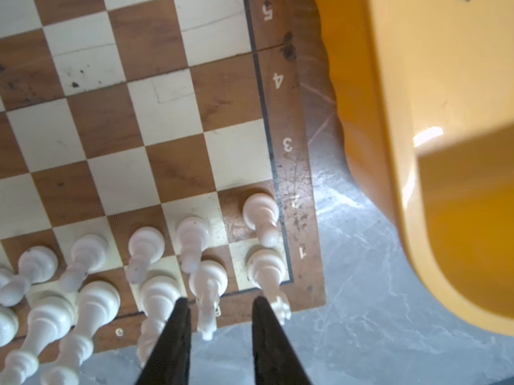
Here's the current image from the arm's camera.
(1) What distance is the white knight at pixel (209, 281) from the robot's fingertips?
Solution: approx. 30 millimeters
